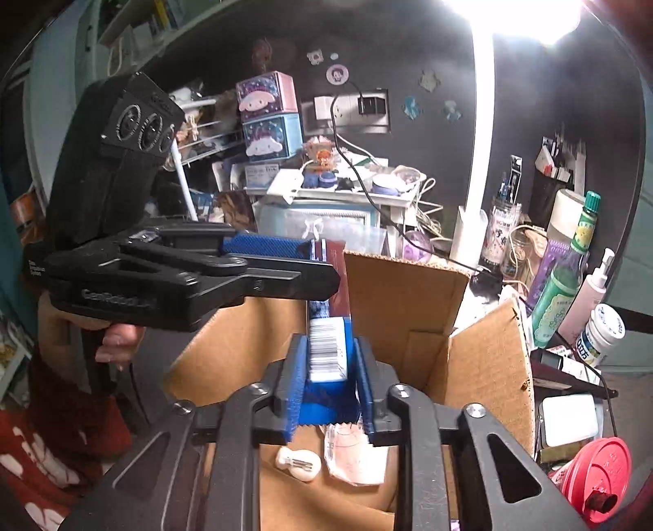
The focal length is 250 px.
> does the barcode at column 329, row 323 sit further than 23 centimetres away from the lens
Return a boolean.
False
> Tell me if pixel column 502, row 331 is nearer to the camera than 20 centimetres. Return a boolean.
True
> Next, the distance between the open cardboard box at column 408, row 293 and the barcode at column 329, row 323.
9.3 centimetres.
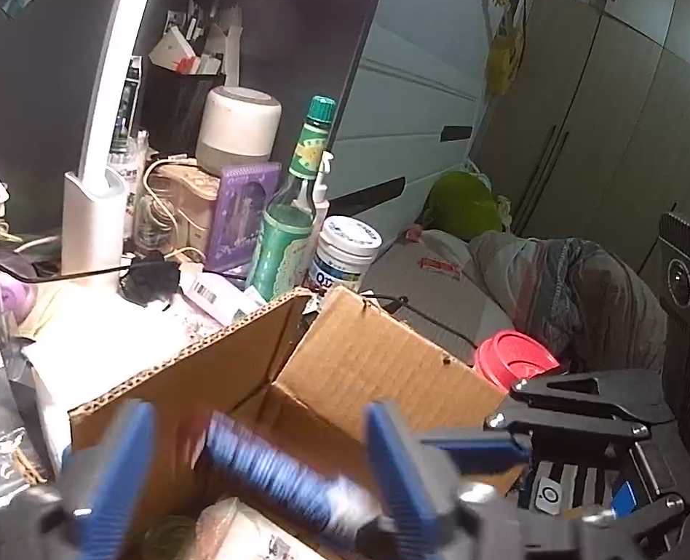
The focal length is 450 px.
> does pixel column 9, row 420 sit further than 10 centimetres away from the lens
Return a boolean.
True
> Tell me if the box at column 378, row 359 is nearer to the camera than 10 centimetres. Return a boolean.
False
> Next, the distance between the green bottle at column 295, row 205 and the white jar at column 346, row 252.
12.0 centimetres.
